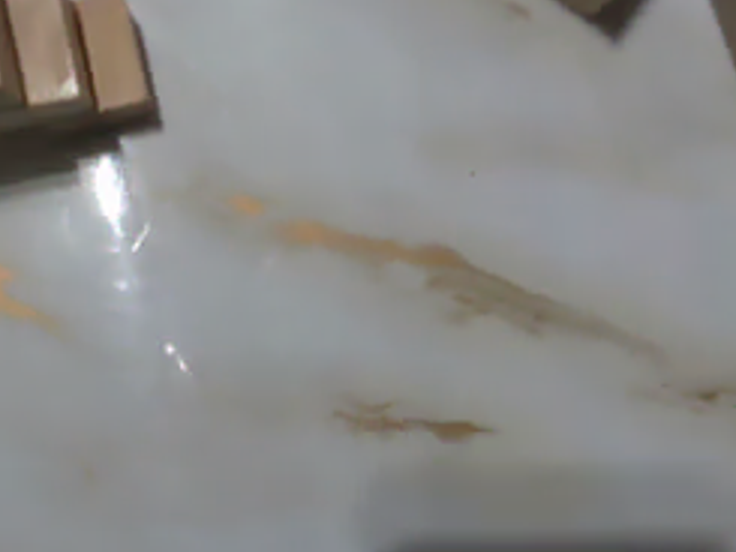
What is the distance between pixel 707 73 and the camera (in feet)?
1.323

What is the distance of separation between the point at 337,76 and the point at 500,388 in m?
0.101

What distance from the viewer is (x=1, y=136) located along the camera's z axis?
38.2 cm

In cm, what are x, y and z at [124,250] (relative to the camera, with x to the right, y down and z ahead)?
(-7.0, -0.7, 38.4)

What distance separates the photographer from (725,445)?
40.1 centimetres

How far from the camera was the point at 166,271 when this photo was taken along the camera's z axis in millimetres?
385

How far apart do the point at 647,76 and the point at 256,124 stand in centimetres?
11.3

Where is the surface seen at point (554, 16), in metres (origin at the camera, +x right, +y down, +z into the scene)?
(0.053, -0.074, 0.399)

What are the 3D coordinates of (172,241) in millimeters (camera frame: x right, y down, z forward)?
(-56, -10, 386)

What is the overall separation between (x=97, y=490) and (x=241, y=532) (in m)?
0.043

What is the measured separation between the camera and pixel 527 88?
1.305 feet

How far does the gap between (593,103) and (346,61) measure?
0.236 ft

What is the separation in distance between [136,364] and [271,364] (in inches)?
1.53

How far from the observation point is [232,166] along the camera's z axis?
1.275ft

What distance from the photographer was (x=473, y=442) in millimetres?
393

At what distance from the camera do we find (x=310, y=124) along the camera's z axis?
391mm

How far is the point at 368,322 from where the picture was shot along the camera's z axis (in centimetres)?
39.1

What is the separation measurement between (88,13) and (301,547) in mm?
160
